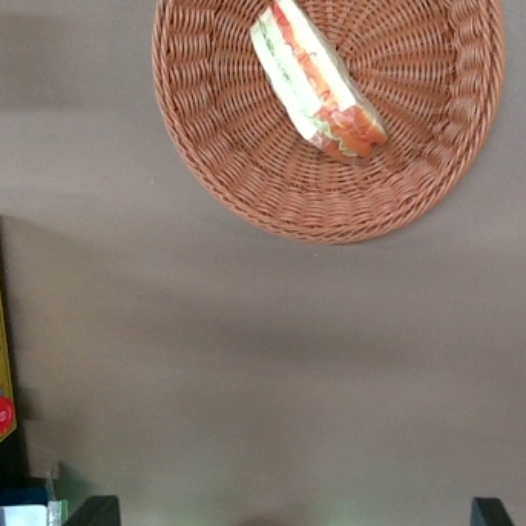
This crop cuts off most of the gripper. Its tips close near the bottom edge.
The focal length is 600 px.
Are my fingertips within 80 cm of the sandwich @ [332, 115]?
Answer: Yes
